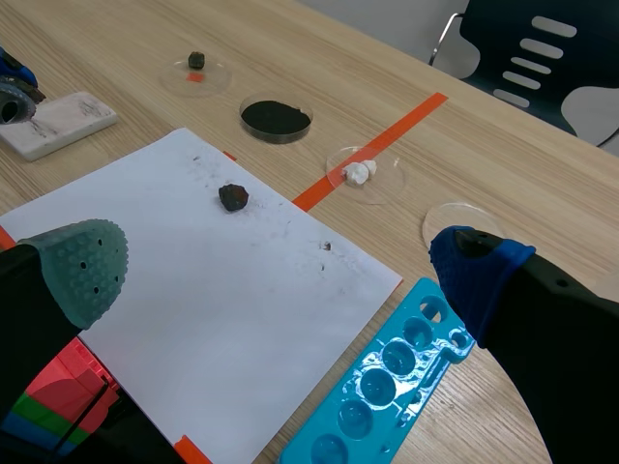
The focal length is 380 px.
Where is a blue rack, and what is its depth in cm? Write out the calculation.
Pixel: (387, 378)
Edge pixels: (350, 367), (415, 419)
Size in the image = sqrt((415 - 350)^2 + (419 - 367)^2) = 83 px
True size: about 5.5 cm
Depth = focal length * true size / size in the image = 380 * 5.5 / 83 = 25.2 cm
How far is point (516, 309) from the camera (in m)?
0.084
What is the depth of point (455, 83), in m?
0.578
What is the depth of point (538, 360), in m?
0.078
